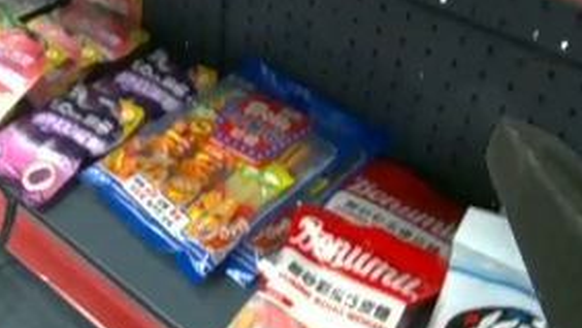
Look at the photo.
### Tell me which of the red-and-white sweet bag located at (341, 310) and the spot at pixel (389, 225) sits nearer to the lens.
red-and-white sweet bag located at (341, 310)

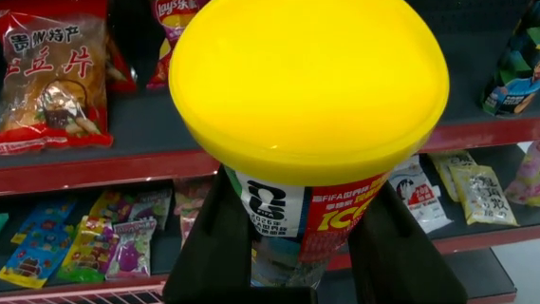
### Tell me which of the spot at pixel (495, 297) and the spot at pixel (443, 27) sits nearer to the lens.
spot at pixel (443, 27)

